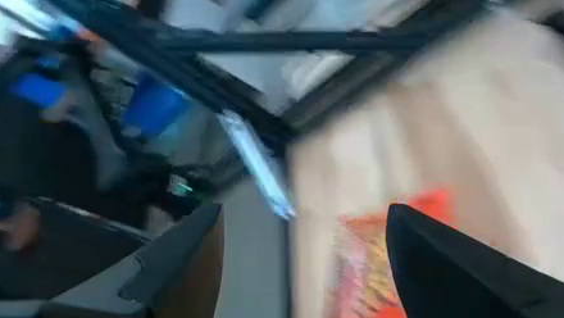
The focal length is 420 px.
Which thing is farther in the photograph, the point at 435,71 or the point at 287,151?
the point at 287,151

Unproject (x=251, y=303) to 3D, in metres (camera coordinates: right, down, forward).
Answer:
(-0.035, 0.168, 0.483)

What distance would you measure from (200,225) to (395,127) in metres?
0.40

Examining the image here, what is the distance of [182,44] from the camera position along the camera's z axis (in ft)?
1.62

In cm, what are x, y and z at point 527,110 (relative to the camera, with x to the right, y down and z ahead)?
(20.9, -4.1, 35.5)

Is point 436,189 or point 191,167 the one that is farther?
point 191,167

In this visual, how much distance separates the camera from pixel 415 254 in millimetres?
89

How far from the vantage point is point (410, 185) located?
1.332 feet

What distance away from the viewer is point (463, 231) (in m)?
0.35

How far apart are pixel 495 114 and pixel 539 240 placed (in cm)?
12.4

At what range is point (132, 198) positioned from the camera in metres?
0.63

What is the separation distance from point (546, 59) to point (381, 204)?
196 mm

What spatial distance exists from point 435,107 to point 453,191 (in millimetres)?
103

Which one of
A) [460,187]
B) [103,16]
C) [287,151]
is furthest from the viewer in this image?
[287,151]

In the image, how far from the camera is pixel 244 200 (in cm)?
59.6

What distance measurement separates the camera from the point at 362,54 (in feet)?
1.68

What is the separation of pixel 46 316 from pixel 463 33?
49.1cm

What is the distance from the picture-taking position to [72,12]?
0.42m

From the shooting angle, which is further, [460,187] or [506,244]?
[460,187]

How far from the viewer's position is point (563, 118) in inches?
13.00

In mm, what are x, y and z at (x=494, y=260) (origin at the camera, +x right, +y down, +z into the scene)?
(37, 18, 74)

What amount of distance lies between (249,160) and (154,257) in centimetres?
45.7

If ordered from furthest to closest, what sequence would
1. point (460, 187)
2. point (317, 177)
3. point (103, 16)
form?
point (317, 177) > point (103, 16) > point (460, 187)
